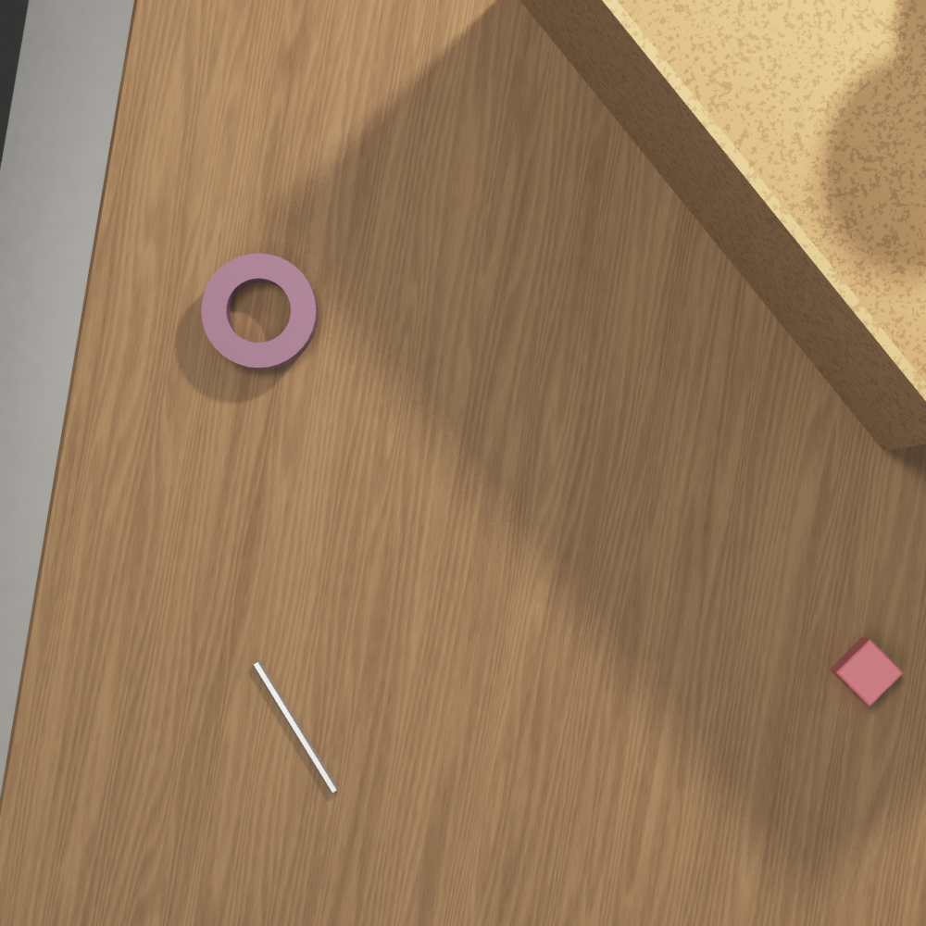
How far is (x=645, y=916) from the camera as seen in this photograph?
3.745ft

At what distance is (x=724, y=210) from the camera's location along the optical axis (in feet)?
3.515

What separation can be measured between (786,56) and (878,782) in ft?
1.205

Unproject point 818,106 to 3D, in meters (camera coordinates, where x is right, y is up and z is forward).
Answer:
(0.179, 0.179, 1.149)

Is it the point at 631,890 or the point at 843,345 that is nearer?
the point at 843,345

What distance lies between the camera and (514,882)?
114.2 centimetres

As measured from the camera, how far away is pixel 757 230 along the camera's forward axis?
3.396 feet

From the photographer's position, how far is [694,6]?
115.0 centimetres

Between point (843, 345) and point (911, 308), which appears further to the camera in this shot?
point (911, 308)

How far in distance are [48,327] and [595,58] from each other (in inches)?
42.92

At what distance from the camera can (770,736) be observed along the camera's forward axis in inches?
45.03

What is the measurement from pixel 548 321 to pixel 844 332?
0.177 meters

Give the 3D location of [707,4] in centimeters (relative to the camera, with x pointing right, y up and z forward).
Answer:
(12.3, 23.1, 115.0)

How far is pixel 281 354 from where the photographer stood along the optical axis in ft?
3.706

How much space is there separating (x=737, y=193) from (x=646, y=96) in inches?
2.60

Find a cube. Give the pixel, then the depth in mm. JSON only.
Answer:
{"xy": [866, 671], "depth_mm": 1121}

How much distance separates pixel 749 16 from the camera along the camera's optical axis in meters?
1.150
